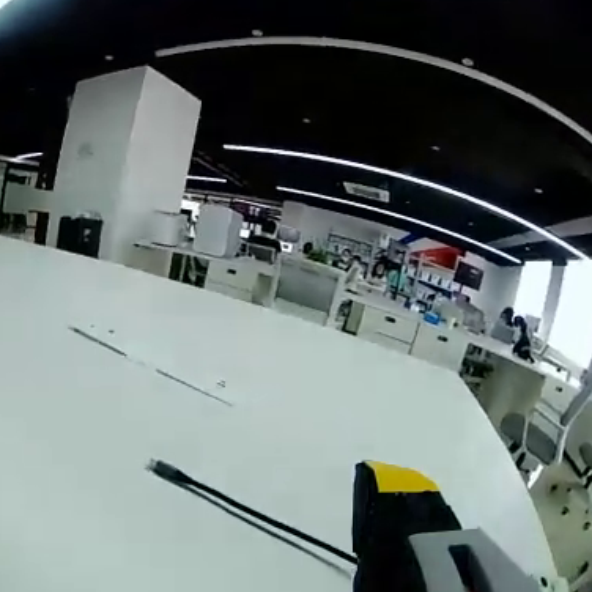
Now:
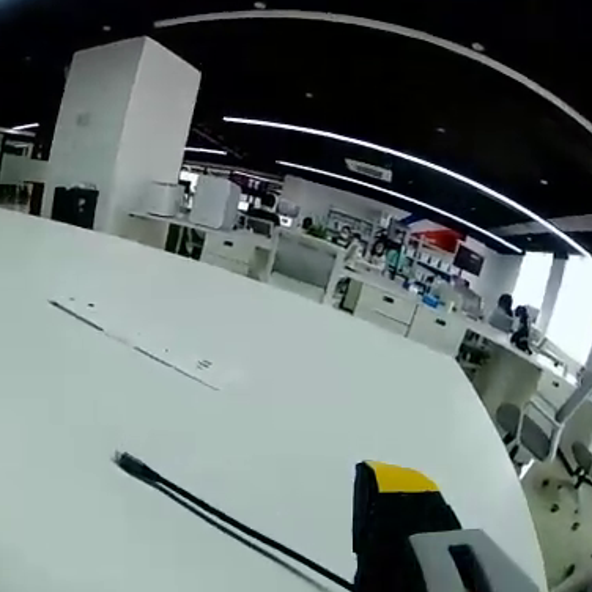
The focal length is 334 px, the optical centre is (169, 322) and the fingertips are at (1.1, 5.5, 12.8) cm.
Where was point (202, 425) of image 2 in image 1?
[223, 436]
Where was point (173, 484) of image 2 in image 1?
[205, 485]
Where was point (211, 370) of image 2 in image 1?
[226, 389]
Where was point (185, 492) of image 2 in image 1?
[215, 491]
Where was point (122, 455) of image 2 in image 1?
[156, 462]
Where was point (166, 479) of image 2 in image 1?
[198, 482]
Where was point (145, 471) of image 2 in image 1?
[178, 475]
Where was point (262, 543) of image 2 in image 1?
[286, 533]
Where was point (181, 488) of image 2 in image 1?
[212, 489]
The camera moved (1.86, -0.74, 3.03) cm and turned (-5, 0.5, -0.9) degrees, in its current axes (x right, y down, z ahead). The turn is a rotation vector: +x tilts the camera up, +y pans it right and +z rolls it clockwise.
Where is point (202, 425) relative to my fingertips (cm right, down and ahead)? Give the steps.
Same point in image 1: (223, 436)
Lens distortion: too large to triangulate
Estimated depth ≈ 28.6 cm
Right of the camera ≈ 2.9 cm
Down from the camera ≈ 9.2 cm
Offset = (right, down, depth) - fingertips = (2.9, 9.2, 28.6) - (1.1, 5.5, 12.8) = (1.8, 3.7, 15.8) cm
Is that point where the fingertips would close? no
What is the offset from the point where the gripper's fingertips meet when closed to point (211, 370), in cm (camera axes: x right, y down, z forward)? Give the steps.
Same point in image 1: (226, 389)
Lens distortion: too large to triangulate
Estimated depth ≈ 38.4 cm
Right of the camera ≈ 5.0 cm
Down from the camera ≈ 5.6 cm
Offset = (right, down, depth) - fingertips = (5.0, 5.6, 38.4) - (1.1, 5.5, 12.8) = (3.9, 0.1, 25.6) cm
Is that point where the fingertips would close? no
